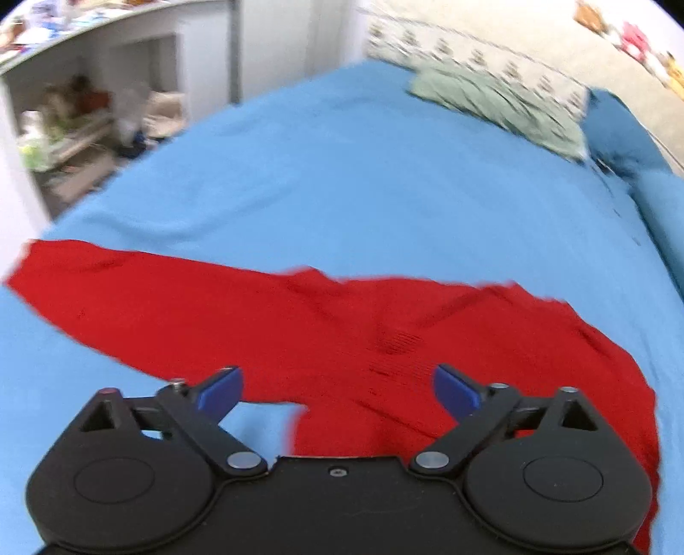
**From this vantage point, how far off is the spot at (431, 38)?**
965mm.

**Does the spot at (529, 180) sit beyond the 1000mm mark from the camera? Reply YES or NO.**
NO.

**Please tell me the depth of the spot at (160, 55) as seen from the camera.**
632mm.

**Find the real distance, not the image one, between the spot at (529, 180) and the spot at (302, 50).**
983mm.

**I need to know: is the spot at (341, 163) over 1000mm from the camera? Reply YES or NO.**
NO.

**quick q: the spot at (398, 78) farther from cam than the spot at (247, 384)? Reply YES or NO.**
YES.

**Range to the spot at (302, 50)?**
962mm.

